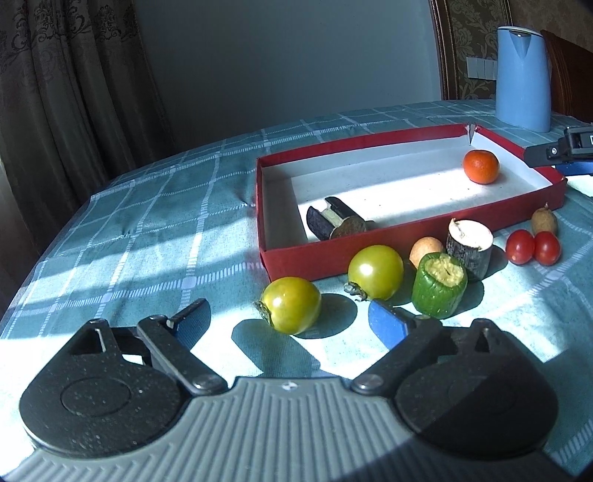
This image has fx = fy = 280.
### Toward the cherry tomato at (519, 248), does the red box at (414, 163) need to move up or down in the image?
down

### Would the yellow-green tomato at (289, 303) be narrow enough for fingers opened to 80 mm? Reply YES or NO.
YES

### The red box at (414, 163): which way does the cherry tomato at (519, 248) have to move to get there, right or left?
left

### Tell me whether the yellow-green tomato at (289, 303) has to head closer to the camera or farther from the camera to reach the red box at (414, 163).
farther

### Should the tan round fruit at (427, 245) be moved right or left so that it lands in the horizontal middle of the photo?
left

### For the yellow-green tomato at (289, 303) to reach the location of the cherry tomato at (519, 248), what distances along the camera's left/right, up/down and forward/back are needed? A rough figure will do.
165 mm to the right, 27 mm up, 3 mm forward

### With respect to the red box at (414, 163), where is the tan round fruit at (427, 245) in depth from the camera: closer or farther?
closer

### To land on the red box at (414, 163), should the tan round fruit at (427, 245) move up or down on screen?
up

